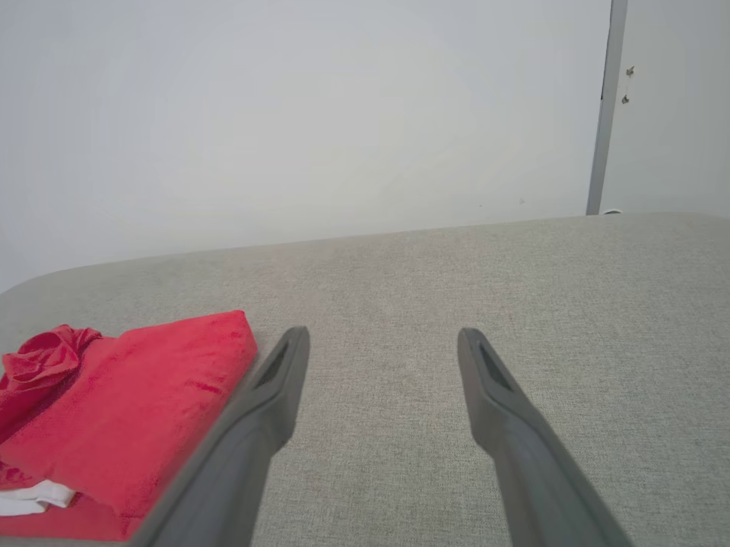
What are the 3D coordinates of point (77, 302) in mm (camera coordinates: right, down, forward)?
(-368, 38, 484)

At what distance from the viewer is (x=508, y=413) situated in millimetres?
76

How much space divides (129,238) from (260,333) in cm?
59.0

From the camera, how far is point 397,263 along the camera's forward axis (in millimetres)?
391

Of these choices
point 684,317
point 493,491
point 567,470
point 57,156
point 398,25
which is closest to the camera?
point 567,470

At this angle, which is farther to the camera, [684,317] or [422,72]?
[422,72]

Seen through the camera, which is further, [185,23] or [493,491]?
[185,23]

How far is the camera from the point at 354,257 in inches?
16.58

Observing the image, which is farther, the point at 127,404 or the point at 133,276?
the point at 133,276

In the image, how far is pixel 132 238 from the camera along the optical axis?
0.766 metres

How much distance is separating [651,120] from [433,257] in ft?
1.435

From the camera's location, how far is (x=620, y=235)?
1.205 ft

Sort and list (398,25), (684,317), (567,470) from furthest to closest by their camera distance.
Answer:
(398,25) > (684,317) > (567,470)

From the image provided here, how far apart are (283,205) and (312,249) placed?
25.0cm

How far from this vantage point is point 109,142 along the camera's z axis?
658 millimetres

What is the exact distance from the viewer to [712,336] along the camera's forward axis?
0.245 m

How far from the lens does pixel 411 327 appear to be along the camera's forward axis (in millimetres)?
303

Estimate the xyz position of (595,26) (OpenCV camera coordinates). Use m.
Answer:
(0.305, -0.327, 0.475)

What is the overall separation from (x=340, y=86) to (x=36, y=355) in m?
0.487

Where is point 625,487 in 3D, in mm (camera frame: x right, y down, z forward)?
(132, 109, 183)

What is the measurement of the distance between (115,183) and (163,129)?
15.9cm

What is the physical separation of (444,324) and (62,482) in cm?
26.0

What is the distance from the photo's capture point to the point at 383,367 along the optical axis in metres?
0.273
